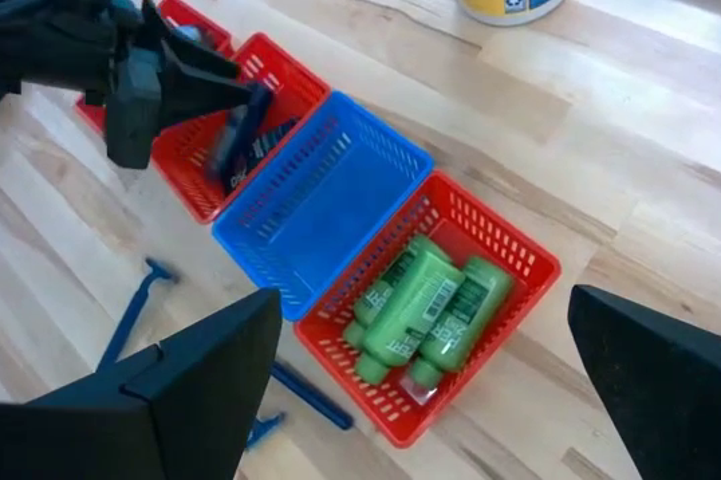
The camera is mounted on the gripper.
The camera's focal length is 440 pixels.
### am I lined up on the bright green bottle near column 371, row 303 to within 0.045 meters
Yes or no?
no

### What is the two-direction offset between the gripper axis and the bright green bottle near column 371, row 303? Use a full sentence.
To line the gripper up with the bright green bottle near column 371, row 303 in its own frame, it should move 2.9 centimeters left and 10.3 centimeters down.

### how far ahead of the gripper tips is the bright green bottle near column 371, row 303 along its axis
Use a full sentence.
Along where the gripper points, the separation between its tips and the bright green bottle near column 371, row 303 is 18.9 centimeters.

